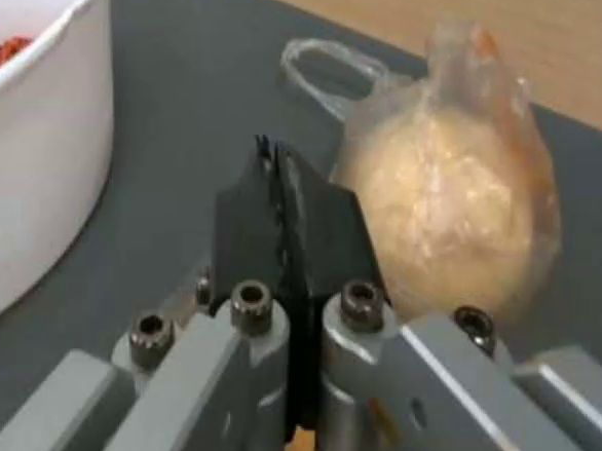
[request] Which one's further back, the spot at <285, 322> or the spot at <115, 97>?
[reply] the spot at <115, 97>
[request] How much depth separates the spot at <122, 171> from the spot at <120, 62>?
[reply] 5.9 cm
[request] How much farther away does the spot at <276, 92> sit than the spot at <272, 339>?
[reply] 21.7 cm
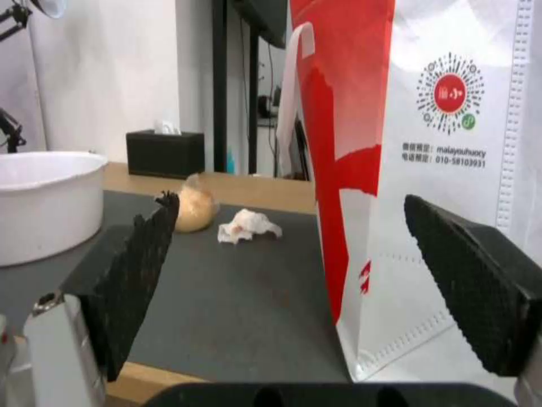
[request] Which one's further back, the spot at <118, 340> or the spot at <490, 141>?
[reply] the spot at <490, 141>
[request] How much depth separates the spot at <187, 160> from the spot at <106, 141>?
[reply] 19.7 cm
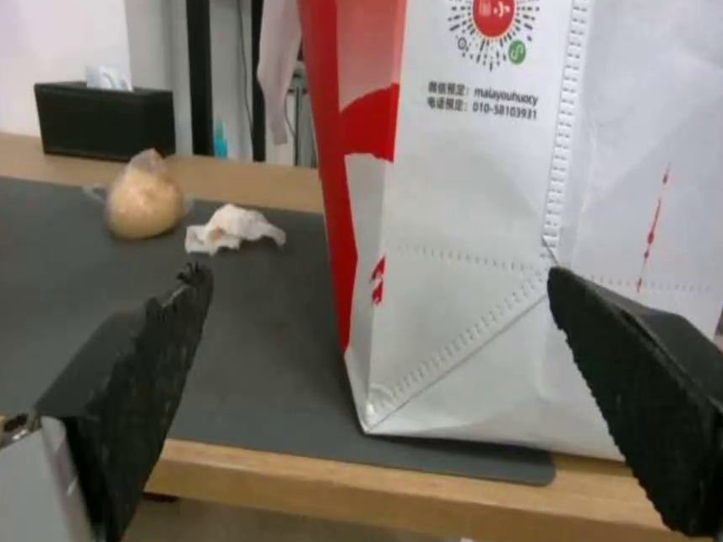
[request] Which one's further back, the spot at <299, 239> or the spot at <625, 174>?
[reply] the spot at <299, 239>
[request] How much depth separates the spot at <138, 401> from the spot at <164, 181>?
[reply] 40.7 cm
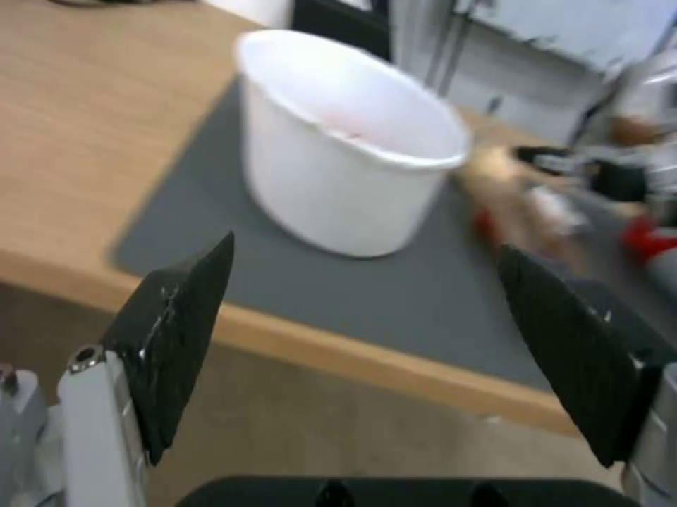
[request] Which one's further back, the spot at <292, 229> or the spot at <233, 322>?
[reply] the spot at <292, 229>
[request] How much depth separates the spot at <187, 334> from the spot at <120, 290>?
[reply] 14.9 cm
